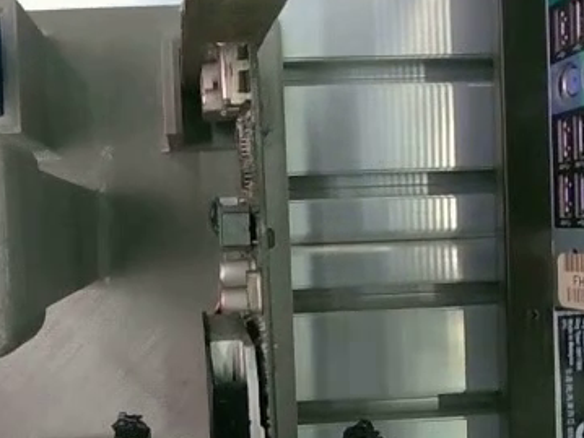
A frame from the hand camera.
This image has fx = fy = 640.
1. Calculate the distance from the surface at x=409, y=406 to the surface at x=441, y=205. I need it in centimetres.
7.2
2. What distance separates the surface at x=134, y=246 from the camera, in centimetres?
21.2
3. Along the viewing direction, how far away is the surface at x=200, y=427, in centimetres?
21.6
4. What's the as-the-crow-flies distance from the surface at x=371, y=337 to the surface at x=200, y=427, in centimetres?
6.8
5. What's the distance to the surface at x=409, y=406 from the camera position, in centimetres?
23.3
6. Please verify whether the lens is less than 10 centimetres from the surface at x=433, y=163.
No.
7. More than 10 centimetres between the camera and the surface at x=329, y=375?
Yes.
